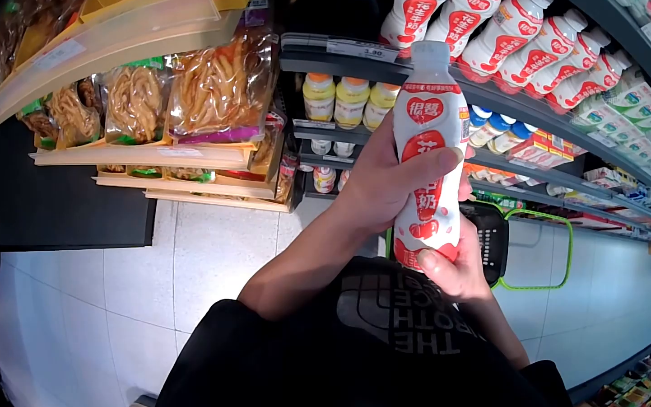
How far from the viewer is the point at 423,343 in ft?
0.774

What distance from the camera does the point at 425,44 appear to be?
179 millimetres

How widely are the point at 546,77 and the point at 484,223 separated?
0.936 metres

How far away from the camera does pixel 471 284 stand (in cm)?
24.9

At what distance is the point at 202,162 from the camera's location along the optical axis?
0.493 meters

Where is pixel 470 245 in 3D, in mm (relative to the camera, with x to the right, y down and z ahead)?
(148, 42, 256)

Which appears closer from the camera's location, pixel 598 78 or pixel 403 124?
pixel 403 124

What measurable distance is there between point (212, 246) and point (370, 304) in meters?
1.191

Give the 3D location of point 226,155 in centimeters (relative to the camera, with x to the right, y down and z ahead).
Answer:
(-18.1, -8.9, 47.9)

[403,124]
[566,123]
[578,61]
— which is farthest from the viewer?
[566,123]

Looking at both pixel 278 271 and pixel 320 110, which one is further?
pixel 320 110

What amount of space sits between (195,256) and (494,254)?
55.11 inches

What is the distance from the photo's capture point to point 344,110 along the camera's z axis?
0.569 metres

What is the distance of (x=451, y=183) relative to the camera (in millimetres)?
217

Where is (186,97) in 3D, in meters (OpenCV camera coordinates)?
(-0.240, -0.182, 0.405)

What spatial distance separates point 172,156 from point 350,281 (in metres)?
0.408

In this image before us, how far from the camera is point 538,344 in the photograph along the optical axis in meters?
1.223

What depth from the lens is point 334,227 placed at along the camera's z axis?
264 millimetres

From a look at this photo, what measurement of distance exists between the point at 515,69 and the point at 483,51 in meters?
0.066

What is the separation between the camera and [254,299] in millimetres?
318

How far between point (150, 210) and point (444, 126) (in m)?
1.454

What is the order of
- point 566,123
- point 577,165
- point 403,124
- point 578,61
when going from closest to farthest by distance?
point 403,124
point 578,61
point 566,123
point 577,165
